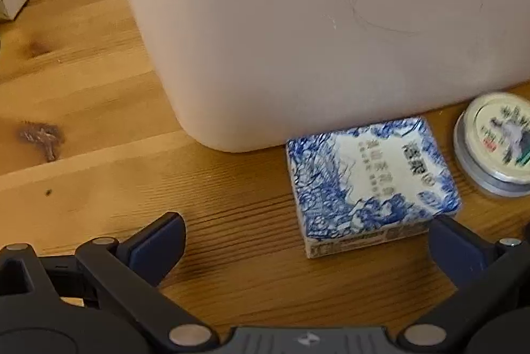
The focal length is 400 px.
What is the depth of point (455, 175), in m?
0.183
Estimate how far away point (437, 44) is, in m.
0.149
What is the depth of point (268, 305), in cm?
14.5
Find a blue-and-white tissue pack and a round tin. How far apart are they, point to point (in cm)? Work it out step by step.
Blue-and-white tissue pack: pixel (368, 185), depth ~ 15.4 cm
Round tin: pixel (506, 143), depth ~ 17.0 cm
Gap across the image ~ 6.9 cm
Depth gap = 17.0 - 15.4 = 1.6 cm
Distance = sqrt(gap across the image**2 + depth gap**2) = sqrt(6.9**2 + 1.6**2) = 7.1 cm
